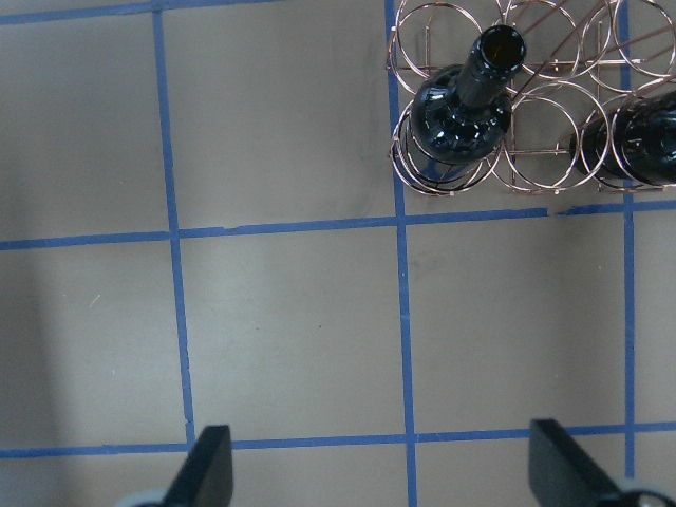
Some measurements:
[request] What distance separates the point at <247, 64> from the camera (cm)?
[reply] 50.9 cm
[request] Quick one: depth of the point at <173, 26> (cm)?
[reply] 50.8 cm
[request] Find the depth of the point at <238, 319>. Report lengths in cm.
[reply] 53.3 cm
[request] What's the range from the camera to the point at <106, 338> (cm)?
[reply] 54.0 cm
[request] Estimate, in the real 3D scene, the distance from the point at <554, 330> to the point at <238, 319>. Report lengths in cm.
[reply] 34.0 cm
